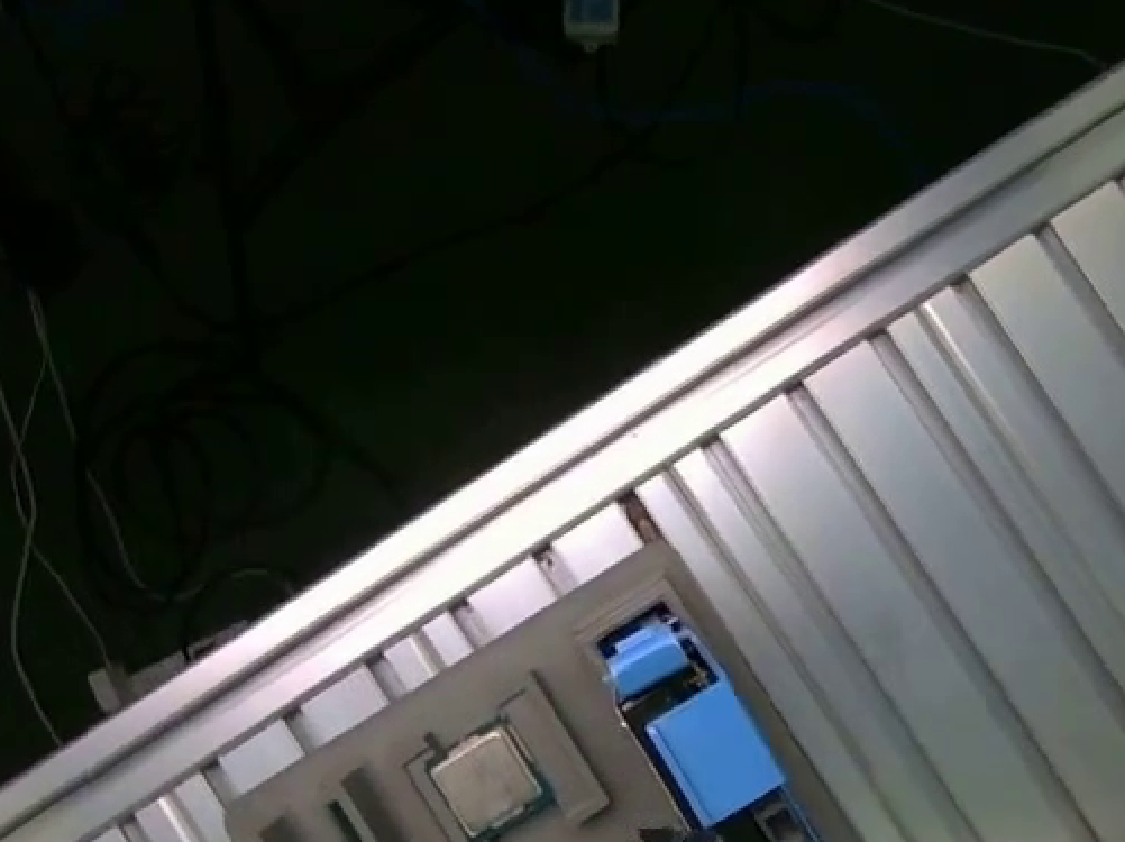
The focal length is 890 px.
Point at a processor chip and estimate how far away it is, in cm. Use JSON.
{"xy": [488, 784], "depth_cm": 33.1}
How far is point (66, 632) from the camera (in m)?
1.19
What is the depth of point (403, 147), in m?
1.19
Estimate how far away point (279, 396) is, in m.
1.19
